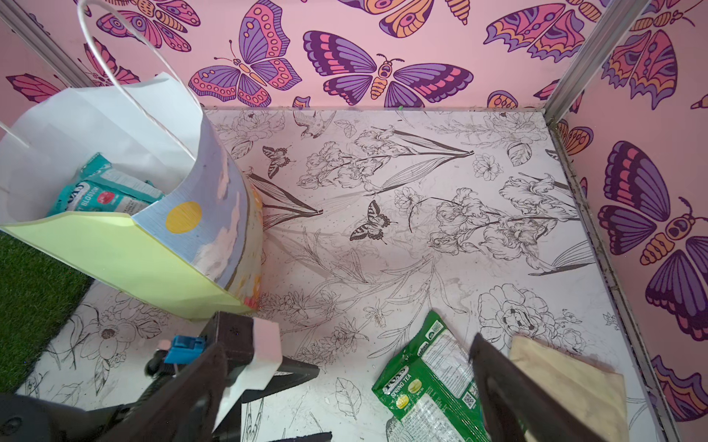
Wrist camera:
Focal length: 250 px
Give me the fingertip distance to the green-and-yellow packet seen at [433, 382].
about 28.3 cm
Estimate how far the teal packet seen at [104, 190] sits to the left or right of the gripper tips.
left 27.3 cm
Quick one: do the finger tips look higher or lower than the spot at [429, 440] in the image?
higher
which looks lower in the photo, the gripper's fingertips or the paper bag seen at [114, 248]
the gripper's fingertips
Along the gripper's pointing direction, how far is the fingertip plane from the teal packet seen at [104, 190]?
about 19.4 cm
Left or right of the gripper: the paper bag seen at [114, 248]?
left
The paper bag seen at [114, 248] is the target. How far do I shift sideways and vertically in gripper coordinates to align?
left 20.6 cm; down 3.3 cm
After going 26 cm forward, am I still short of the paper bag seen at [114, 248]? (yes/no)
no
